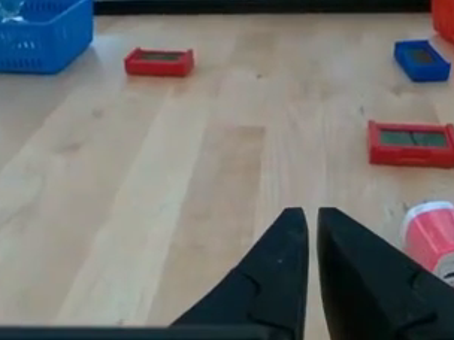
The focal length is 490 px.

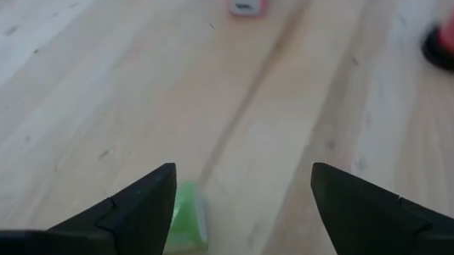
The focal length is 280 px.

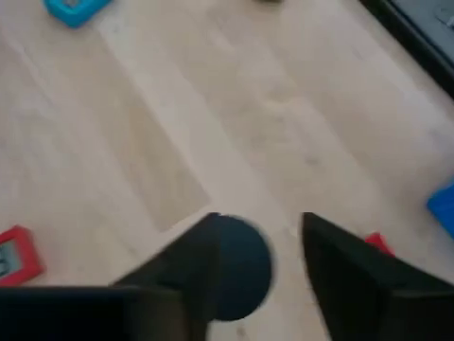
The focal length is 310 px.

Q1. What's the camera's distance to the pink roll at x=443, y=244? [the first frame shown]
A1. Estimated at 23.4 cm.

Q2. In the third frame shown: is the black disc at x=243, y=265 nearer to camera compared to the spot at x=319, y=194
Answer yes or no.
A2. Yes.

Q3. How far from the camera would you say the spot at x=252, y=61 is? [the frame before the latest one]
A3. Maybe 18.7 cm.

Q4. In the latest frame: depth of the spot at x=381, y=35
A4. 36.5 cm, roughly.

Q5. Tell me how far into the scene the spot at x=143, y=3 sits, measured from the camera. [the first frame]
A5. I'd say 63.8 cm.

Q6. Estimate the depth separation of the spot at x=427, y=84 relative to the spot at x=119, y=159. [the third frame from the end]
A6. Looks like 6.4 cm.

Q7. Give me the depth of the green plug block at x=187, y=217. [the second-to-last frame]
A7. I'd say 13.0 cm.

